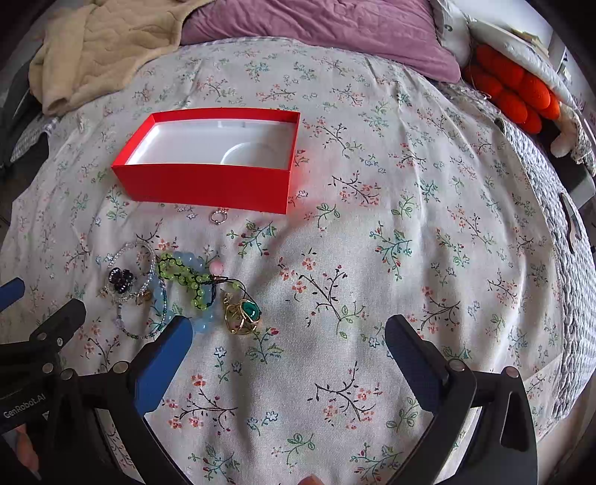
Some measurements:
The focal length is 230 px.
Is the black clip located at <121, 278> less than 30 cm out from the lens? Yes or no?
Yes.

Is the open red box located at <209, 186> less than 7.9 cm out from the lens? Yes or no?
No.

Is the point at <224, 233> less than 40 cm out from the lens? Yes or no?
Yes.

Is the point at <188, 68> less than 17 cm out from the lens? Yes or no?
No.

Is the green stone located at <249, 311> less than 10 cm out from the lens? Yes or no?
No.

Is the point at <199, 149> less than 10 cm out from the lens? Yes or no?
No.

